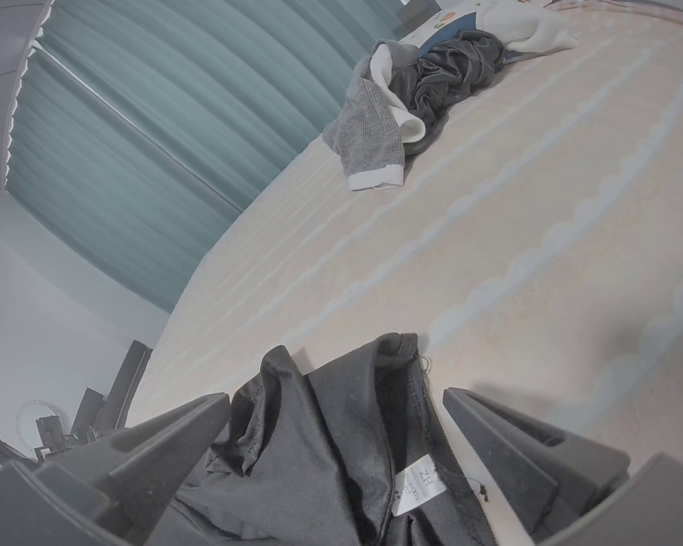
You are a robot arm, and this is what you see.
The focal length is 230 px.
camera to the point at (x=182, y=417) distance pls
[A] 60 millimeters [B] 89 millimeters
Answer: [A]
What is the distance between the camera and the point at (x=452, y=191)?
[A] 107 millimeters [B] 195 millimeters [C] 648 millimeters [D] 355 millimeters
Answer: [B]
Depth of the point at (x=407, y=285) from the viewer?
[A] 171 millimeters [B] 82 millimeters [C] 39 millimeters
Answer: [A]
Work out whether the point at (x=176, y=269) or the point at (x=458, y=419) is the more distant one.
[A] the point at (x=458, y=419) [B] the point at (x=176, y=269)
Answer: [B]
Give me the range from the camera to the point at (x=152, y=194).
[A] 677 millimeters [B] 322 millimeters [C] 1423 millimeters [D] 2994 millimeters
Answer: [C]
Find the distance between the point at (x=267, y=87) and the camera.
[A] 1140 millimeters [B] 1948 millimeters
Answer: [A]
